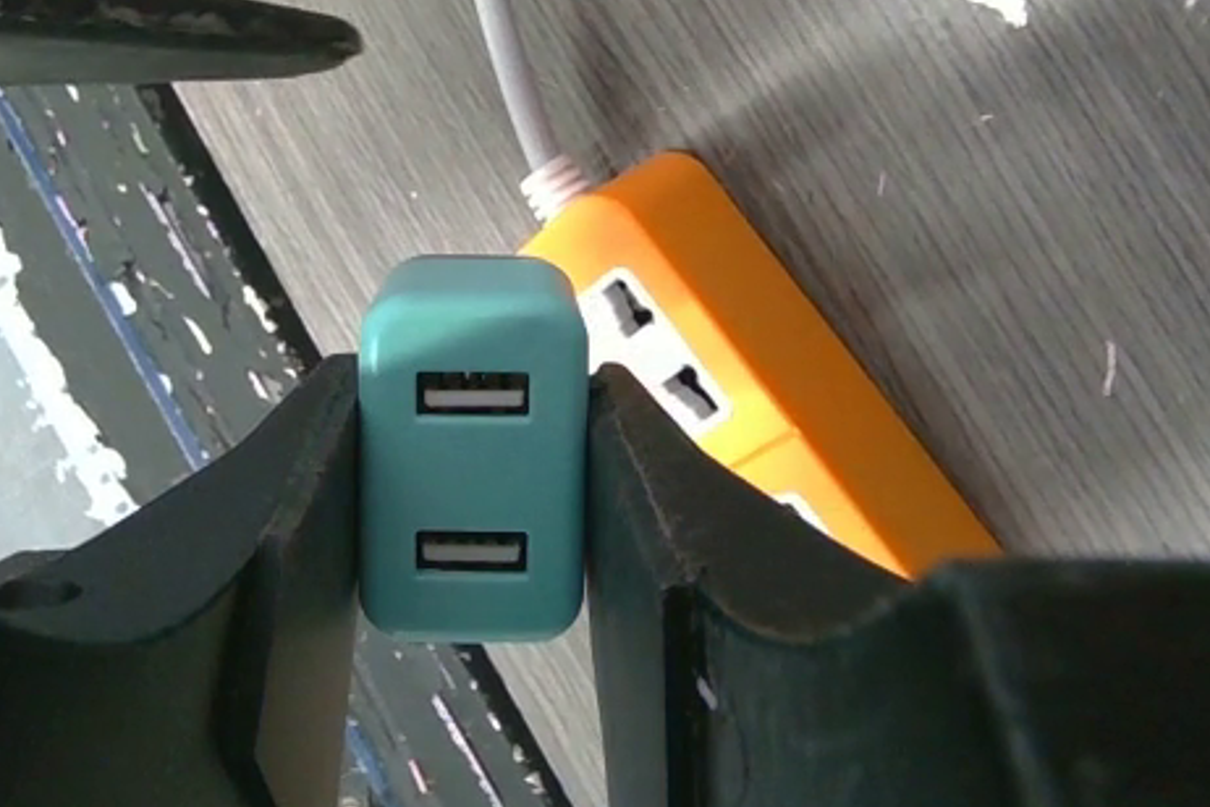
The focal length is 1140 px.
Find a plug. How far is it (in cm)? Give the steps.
Pixel: (472, 326)
Endpoints: (472, 258), (472, 640)
Size in the image = 640 - 258 = 382 px
Real size ~ 4.4 cm
Distance = focal length * real size / size in the image = 1140 * 4.4 / 382 = 13.1 cm
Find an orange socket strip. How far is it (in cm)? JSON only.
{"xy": [705, 318], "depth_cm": 19.8}
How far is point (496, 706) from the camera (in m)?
0.307
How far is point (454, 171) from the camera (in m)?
0.262
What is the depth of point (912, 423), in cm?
21.4
